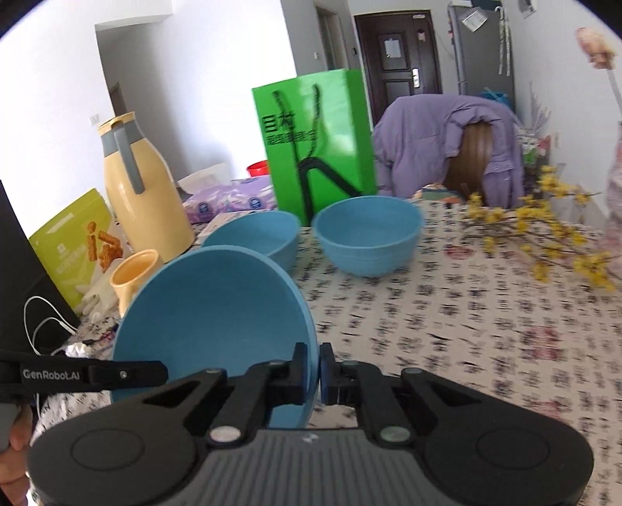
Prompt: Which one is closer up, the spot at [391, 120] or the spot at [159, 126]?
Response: the spot at [391, 120]

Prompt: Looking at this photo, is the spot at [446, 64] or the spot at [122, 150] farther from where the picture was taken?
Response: the spot at [446, 64]

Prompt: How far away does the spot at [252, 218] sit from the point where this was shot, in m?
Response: 0.450 m

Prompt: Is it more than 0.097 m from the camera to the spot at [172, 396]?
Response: no

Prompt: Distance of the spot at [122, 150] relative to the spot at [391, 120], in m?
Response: 0.919 m

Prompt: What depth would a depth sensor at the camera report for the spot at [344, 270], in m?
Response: 0.379 m

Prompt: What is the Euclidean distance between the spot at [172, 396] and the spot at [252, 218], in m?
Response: 0.403 m

